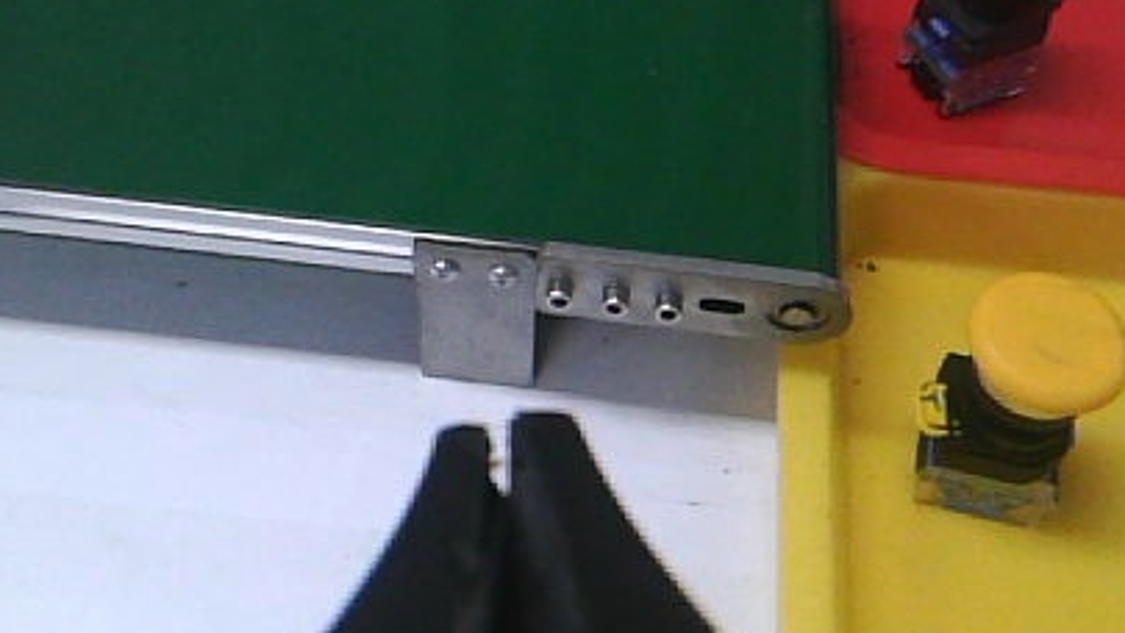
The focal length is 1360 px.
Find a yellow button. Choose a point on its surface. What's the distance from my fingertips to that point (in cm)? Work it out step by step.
Where the fingertips would meet: at (532, 529), depth ≈ 11.7 cm
Yellow button: at (1045, 340), depth ≈ 32.9 cm
Ahead = object depth - fingertip depth = 32.9 - 11.7 = 21.2 cm
Right of the fingertips ≈ 12.8 cm
Down from the fingertips ≈ 1.3 cm
Distance = sqrt(ahead^2 + right^2 + down^2) = sqrt(21.2^2 + 12.8^2 + 1.3^2) = 24.8 cm
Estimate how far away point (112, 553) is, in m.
0.372
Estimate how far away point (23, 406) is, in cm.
40.0
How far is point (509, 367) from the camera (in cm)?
39.7
